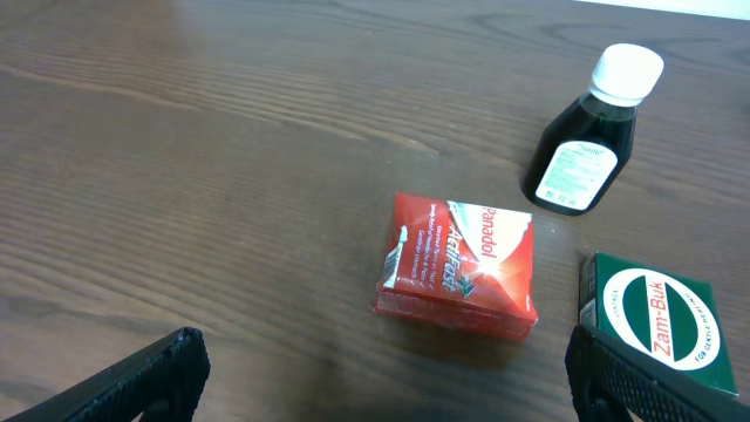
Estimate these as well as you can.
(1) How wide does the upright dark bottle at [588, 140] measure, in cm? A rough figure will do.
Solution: 4 centimetres
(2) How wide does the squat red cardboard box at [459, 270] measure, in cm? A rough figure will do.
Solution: 8 centimetres
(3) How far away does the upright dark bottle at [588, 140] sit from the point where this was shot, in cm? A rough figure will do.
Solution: 22 centimetres
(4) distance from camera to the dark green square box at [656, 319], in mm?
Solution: 195 millimetres
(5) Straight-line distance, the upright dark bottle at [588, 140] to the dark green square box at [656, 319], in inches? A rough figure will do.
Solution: 4 inches
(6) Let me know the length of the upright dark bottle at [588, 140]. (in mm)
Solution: 112 millimetres
